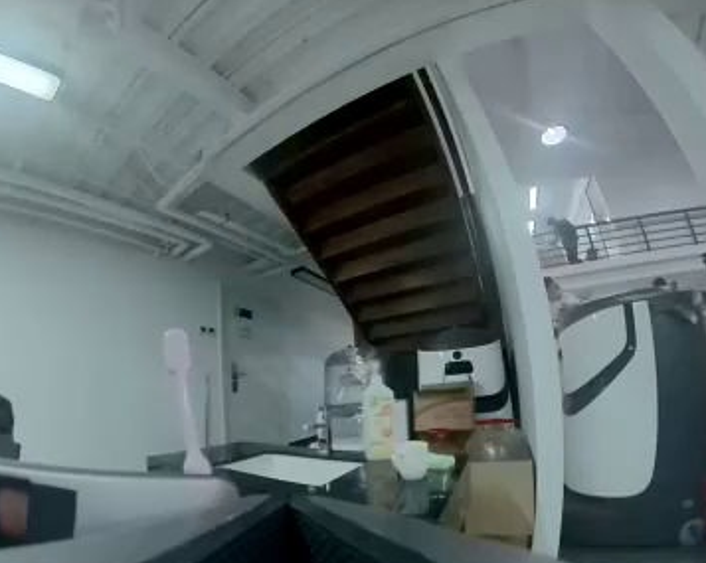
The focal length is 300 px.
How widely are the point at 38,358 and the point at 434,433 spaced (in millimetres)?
3020

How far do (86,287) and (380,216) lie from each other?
270.8 centimetres

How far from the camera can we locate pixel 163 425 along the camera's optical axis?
2.26 m

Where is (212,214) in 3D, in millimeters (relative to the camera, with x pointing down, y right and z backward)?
(-663, -1264, -2610)

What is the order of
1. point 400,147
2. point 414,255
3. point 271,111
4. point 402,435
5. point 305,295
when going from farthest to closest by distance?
point 305,295
point 414,255
point 400,147
point 271,111
point 402,435

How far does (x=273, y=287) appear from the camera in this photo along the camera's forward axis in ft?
13.11

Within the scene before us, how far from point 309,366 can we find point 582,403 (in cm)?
310.8

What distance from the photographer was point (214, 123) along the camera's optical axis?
191.5cm

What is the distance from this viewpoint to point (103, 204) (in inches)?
81.74

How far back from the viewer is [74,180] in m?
1.85

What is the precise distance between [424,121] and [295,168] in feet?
3.16

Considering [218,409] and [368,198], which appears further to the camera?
[218,409]

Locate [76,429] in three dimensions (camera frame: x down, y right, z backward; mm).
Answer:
(1128, -2303, -1640)

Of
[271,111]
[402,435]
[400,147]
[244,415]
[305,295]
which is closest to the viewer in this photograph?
[402,435]

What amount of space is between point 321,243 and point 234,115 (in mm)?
1263

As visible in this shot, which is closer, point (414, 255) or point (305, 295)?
point (414, 255)

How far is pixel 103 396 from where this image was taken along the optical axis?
1940 mm

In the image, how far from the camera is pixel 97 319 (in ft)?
7.01

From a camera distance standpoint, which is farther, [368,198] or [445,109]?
[368,198]

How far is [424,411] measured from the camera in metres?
1.47

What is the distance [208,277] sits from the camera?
3.23 metres

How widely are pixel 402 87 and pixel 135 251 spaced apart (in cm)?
277.7

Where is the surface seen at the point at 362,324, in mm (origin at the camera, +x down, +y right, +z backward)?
(441, 107, -3068)
